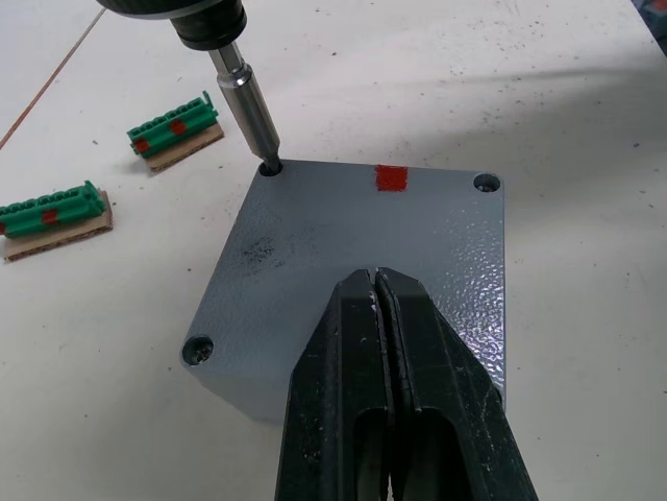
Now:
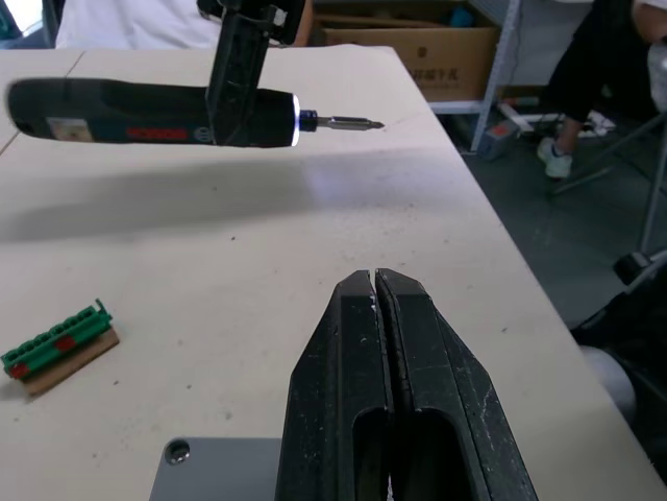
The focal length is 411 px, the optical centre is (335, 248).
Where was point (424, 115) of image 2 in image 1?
out of view
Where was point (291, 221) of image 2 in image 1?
[396, 38]
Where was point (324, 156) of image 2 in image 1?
out of view
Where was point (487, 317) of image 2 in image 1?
[616, 133]
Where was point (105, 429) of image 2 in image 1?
[212, 201]
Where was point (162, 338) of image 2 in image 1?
hidden
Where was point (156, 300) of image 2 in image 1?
hidden
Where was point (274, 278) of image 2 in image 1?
[374, 88]
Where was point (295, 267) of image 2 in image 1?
[397, 79]
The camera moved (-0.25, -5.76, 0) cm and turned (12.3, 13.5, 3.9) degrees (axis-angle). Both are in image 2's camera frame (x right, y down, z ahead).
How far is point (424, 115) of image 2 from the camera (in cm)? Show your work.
In image 1: out of view, so can't triangulate
Depth: about 41.5 cm
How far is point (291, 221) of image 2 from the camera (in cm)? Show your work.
In image 1: (396, 38)
Lens distortion: small
With the camera's turn undone = (396, 38) rotated by (-12.3, -13.5, -3.9) degrees = (287, 140)
Parallax in y = 140 - 221 = -81 px
Pixels from centre = 140 - 248 = -108 px
Depth = (focal length * move down - pixels from centre * move ahead) / parallax = (411 * (-5.76) - (-108) * 0) / (-81) = (-2367.36 - 0) / (-81) = -2367.36 / (-81) = 29.2 cm
